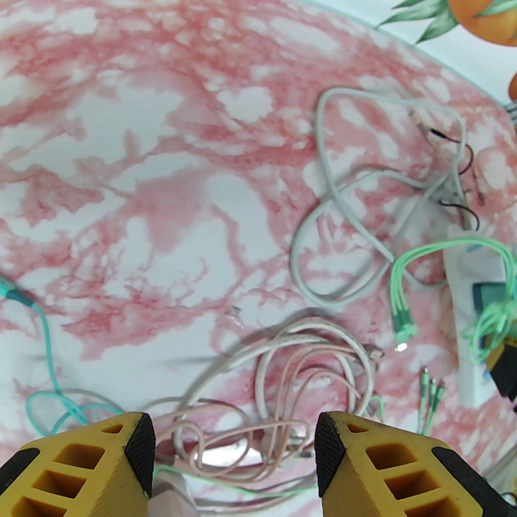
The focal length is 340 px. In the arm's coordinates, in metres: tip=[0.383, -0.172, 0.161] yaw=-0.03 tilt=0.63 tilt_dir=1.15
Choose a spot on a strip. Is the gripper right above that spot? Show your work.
Strip: at (462, 322)
Where the gripper would land: (157, 344)
Error right in the image ≈ 0.283 m
Error up in the image ≈ 0.002 m
Image right, in the arm's axes = (cos(yaw), sin(yaw)) = (cos(-0.03), sin(-0.03)) = (1.000, -0.030)
Image up, in the arm's axes = (-sin(yaw), cos(yaw)) = (0.030, 1.000)
Move = error right * image right + error up * image up = 0.283 * (1.000, -0.030) + 0.002 * (0.030, 1.000) = (0.283, -0.006) m
New position = tip + move = (0.383, -0.172) + (0.283, -0.006) = (0.666, -0.178) m
Length of the move = sqrt(0.283^2 + (-0.006)^2) = 0.283 m
Lined up (within 0.02 m)? 0.283 >= 0.02, so no
